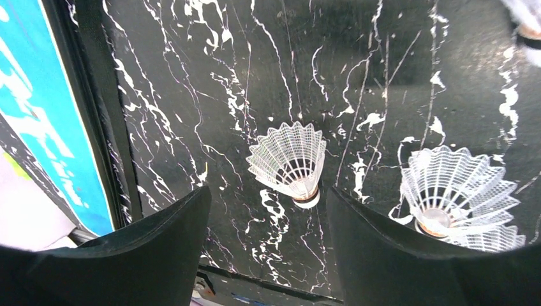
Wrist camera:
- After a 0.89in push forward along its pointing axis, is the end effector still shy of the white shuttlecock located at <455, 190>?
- yes
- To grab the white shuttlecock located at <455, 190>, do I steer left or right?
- right
